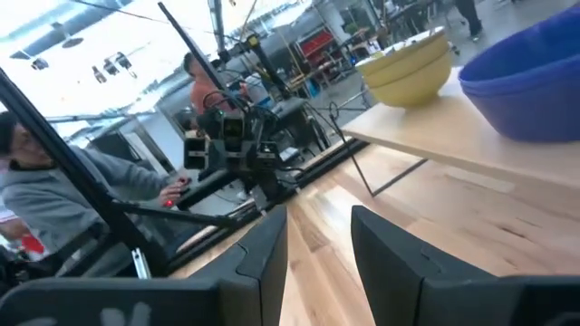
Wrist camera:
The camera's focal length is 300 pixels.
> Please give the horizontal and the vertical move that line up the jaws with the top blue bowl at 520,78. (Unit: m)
right by 0.132 m, up by 0.042 m
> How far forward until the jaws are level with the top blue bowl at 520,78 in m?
0.093 m
